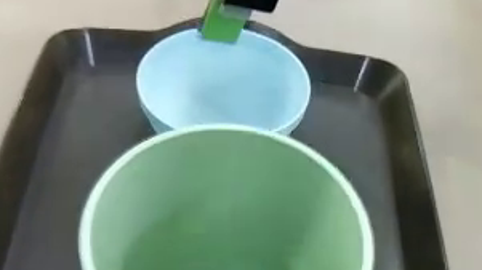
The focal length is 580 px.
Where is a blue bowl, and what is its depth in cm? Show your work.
Pixel: (196, 80)
Edge pixels: (136, 80), (309, 82)
Size in the image = √((309 − 136)² + (82 − 80)²) = 173 px
Physical size ≈ 11.4 cm
Distance = focal length × physical size / size in the image = 580 × 11.4 / 173 = 38.2 cm
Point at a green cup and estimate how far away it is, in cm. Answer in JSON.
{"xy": [228, 248], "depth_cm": 24.2}
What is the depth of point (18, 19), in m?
0.462
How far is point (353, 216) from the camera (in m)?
0.183
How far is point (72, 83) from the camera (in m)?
0.420
